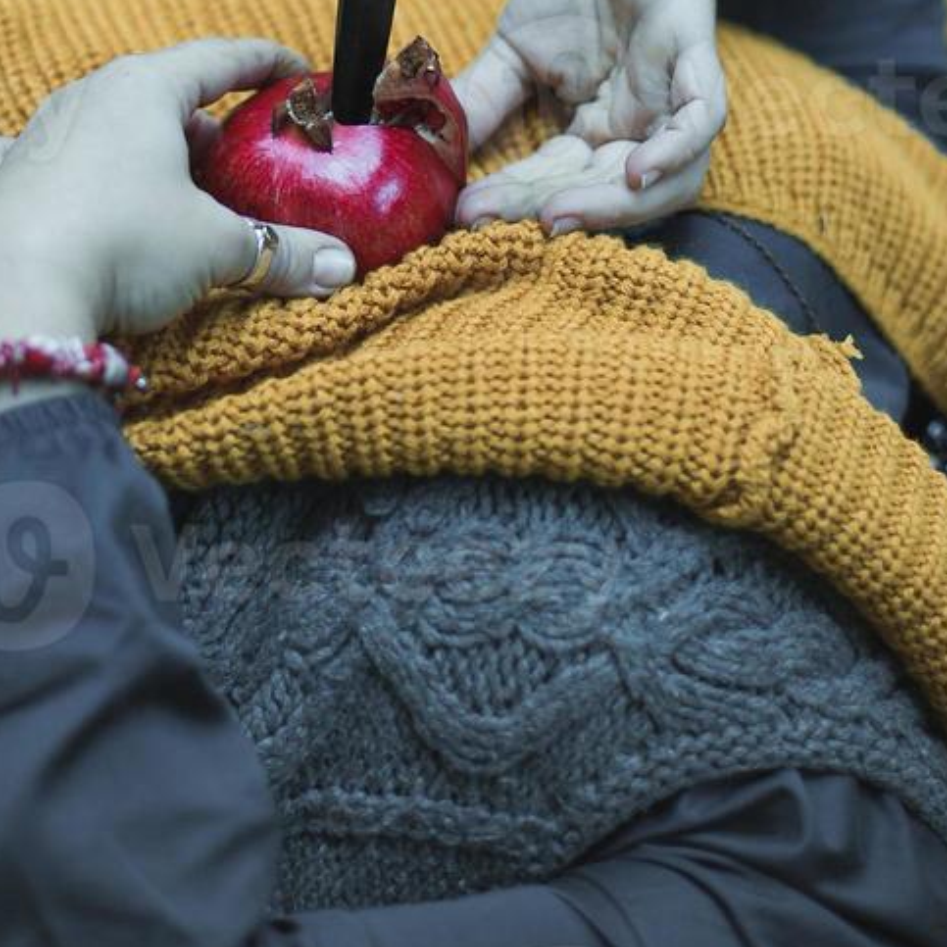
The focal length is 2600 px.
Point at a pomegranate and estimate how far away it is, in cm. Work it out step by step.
Pixel: (348, 159)
Opposite edges: (197, 171), (465, 149)
Apparent size = sqrt((465 - 197)^2 + (171 - 149)^2) = 269 px
Physical size ≈ 8.4 cm
Depth = focal length * physical size / apparent size = 2600 * 8.4 / 269 = 81.2 cm
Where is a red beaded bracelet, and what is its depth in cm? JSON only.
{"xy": [6, 369], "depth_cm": 73.4}
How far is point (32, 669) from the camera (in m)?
0.705
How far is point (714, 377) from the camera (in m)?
0.781
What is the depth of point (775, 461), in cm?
77.1
